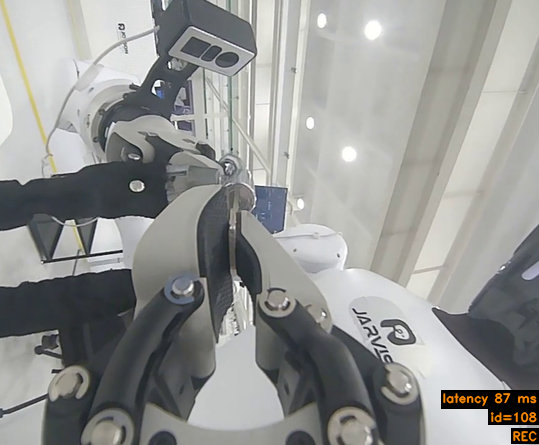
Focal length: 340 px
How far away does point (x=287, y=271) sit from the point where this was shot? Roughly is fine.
approx. 0.1 m
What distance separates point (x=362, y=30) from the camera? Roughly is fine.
approx. 4.6 m
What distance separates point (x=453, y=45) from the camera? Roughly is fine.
approx. 4.0 m
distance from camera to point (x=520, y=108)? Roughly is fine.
approx. 4.1 m
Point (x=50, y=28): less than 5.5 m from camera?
yes
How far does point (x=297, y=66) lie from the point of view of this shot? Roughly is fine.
approx. 5.4 m
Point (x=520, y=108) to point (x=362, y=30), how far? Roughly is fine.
approx. 2.2 m
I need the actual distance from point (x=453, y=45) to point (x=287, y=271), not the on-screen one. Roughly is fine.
approx. 5.0 m
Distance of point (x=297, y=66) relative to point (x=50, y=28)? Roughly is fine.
approx. 3.6 m
